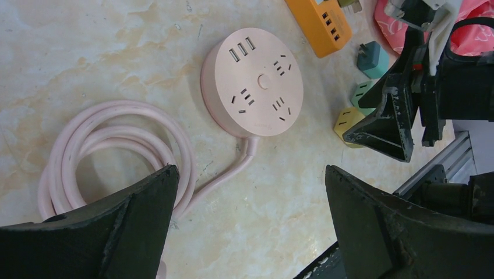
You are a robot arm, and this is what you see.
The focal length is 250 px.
The sideways direction that takes the gripper away from the teal plug at pixel (373, 59) is left.
As viewed by the camera, the gripper fingers sit, relative to the orange power strip at pixel (318, 14), on the left.
For the orange power strip at pixel (318, 14) versus the teal plug at pixel (373, 59) in the camera frame, the vertical direction is up.
